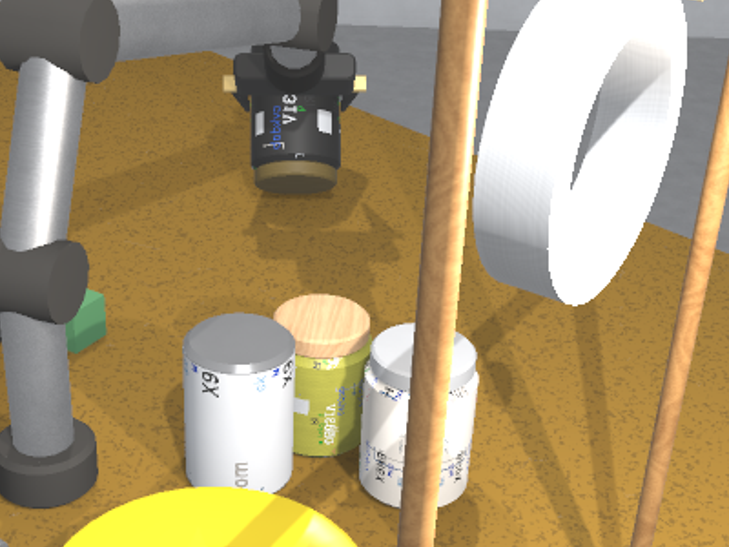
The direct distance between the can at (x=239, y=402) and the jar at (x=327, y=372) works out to 8 centimetres.
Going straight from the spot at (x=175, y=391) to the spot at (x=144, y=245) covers 25 centimetres.
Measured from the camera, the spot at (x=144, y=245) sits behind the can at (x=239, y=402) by 37 centimetres.
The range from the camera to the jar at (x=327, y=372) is 83 centimetres.
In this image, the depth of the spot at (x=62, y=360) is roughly 78 centimetres.
